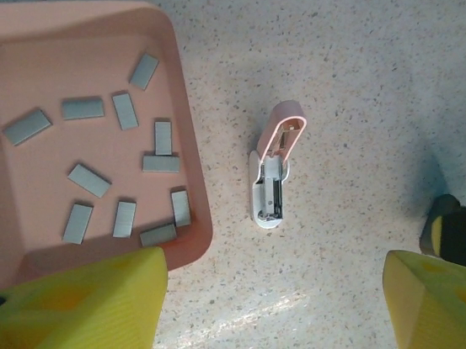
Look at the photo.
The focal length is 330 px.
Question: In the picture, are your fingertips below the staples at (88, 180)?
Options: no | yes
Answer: yes

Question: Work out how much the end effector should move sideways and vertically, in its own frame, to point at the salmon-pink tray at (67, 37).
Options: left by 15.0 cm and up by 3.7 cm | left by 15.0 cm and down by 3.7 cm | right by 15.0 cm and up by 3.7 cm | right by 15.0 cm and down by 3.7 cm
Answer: left by 15.0 cm and up by 3.7 cm

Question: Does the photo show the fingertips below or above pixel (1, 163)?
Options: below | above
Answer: below

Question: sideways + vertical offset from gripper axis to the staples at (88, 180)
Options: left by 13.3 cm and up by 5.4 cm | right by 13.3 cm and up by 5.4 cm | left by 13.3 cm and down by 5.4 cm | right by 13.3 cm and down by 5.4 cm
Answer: left by 13.3 cm and down by 5.4 cm

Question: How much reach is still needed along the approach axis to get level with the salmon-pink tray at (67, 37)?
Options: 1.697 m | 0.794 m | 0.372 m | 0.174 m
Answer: 0.174 m

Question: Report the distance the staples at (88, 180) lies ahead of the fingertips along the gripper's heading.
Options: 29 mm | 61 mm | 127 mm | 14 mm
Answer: 127 mm

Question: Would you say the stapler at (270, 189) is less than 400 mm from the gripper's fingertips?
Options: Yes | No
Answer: Yes

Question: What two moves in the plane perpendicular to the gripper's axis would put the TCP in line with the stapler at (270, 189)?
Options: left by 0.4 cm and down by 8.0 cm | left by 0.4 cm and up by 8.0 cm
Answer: left by 0.4 cm and down by 8.0 cm

